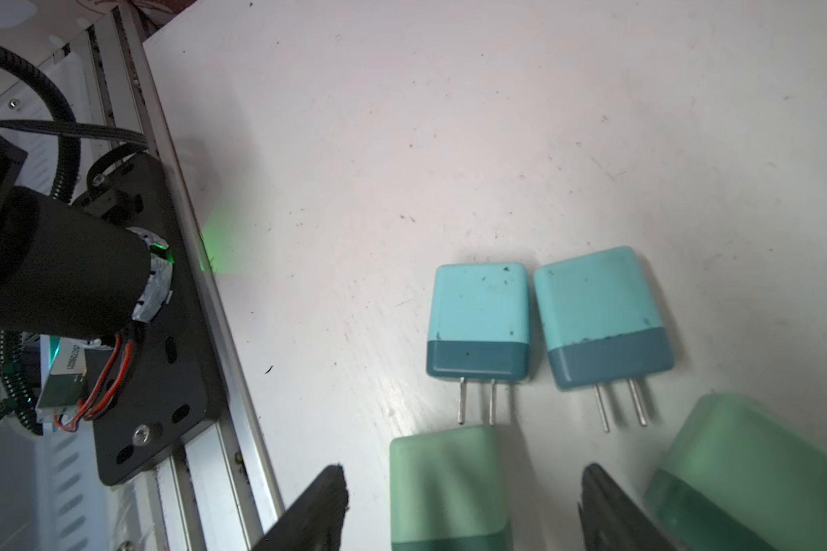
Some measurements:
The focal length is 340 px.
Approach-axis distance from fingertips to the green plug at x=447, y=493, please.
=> 0.6 inches.
